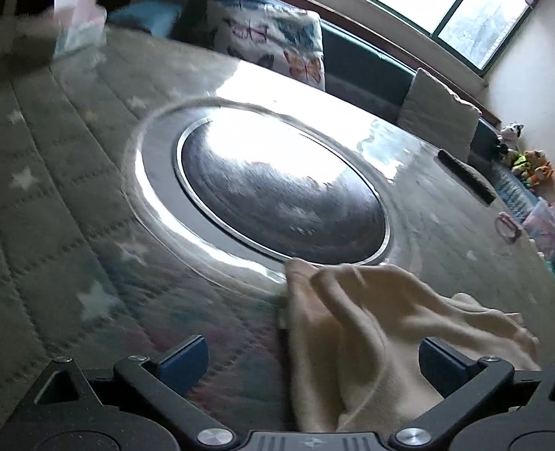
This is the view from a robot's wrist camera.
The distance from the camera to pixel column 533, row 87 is 2055 millimeters.
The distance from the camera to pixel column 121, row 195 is 232 millimeters.
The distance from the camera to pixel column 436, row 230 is 403 millimeters.
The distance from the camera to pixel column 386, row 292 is 220 millimeters.
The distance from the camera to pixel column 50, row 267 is 166 millimeters.
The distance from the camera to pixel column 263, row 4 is 1499 millimeters.
